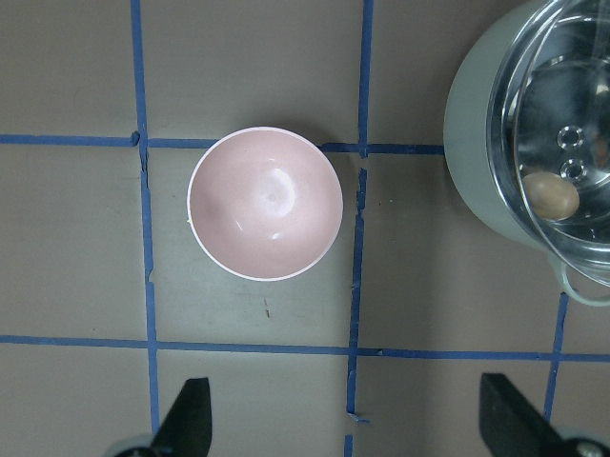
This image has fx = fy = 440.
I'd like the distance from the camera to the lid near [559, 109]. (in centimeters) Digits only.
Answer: 42.4
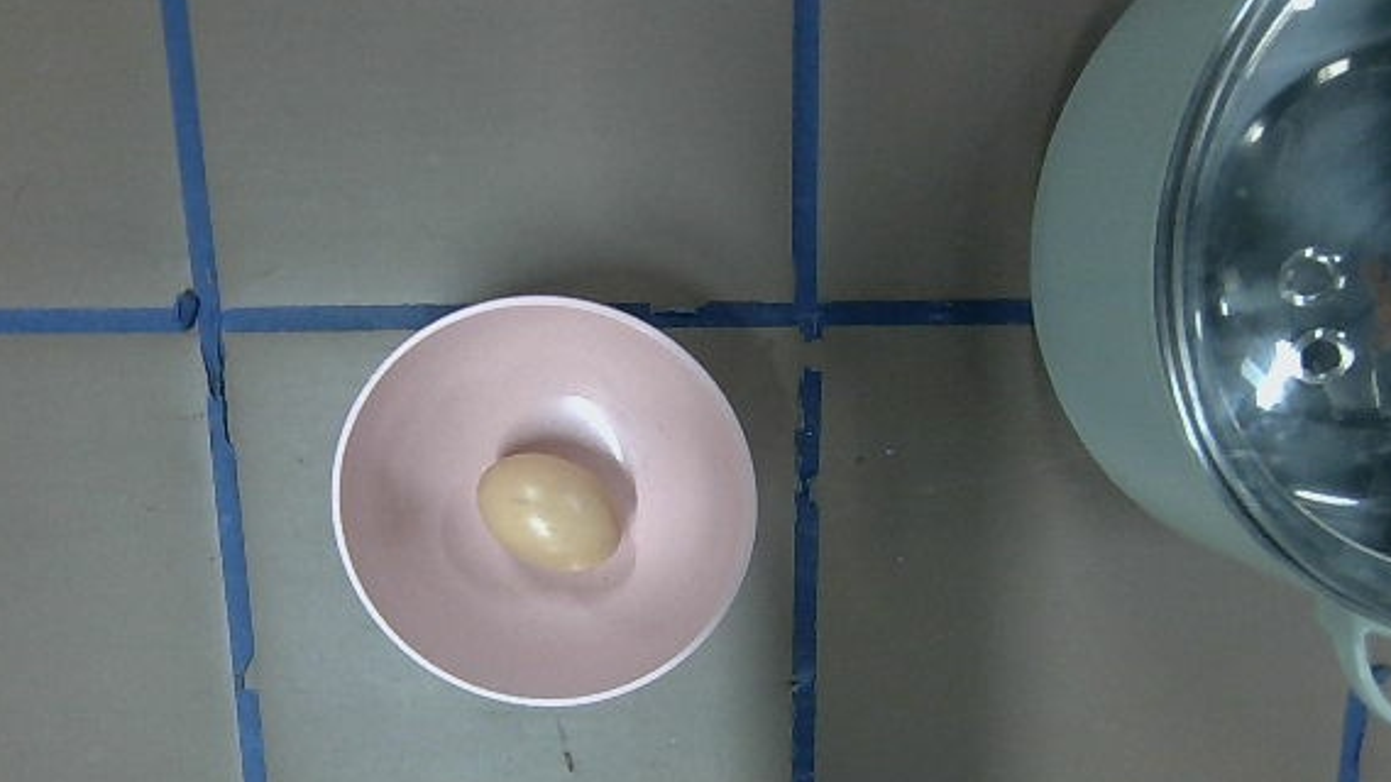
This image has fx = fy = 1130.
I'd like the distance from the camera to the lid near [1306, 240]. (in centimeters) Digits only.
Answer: 40.0
